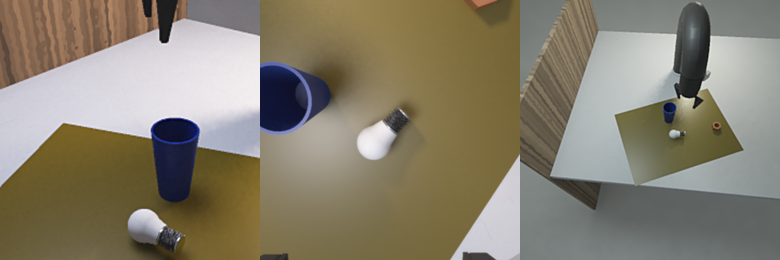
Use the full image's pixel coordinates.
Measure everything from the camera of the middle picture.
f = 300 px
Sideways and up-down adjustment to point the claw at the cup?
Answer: left 12.8 centimeters, then up 4.7 centimeters
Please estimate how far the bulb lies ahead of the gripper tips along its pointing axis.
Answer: 24.8 centimeters
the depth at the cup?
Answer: 33.3 centimeters
